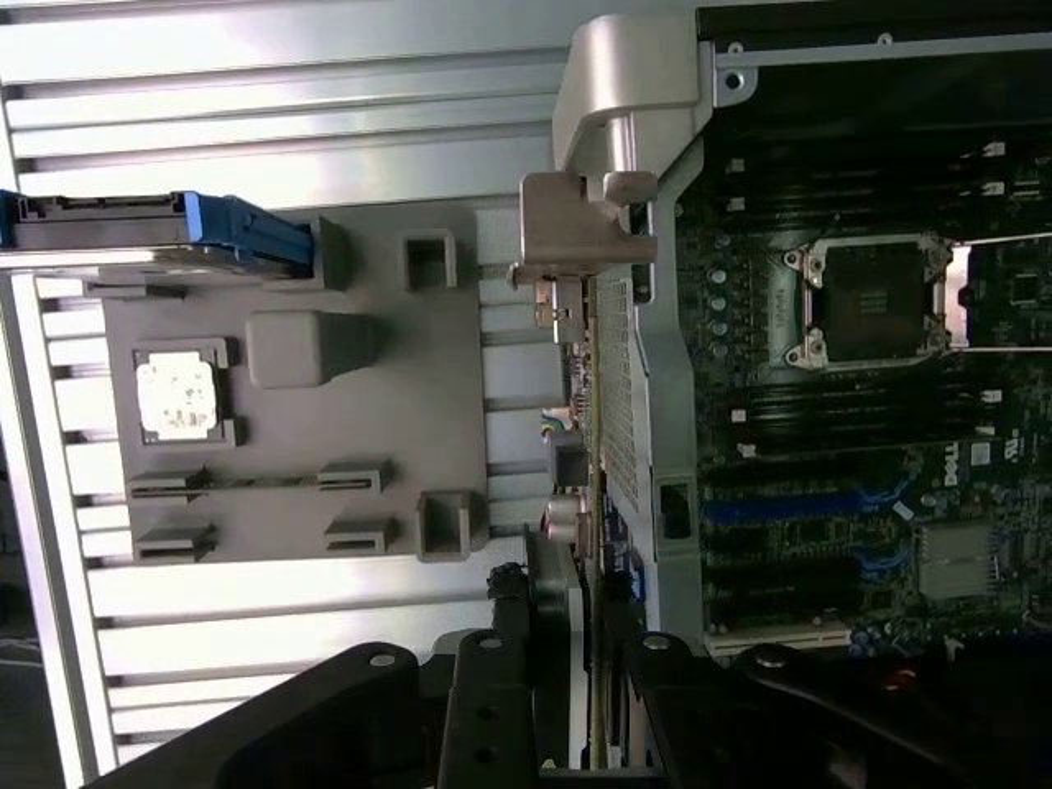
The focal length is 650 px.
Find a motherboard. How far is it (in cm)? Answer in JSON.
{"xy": [863, 278], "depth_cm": 36.8}
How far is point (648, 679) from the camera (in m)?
0.10
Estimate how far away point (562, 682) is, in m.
0.13
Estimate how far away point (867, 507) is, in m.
0.38
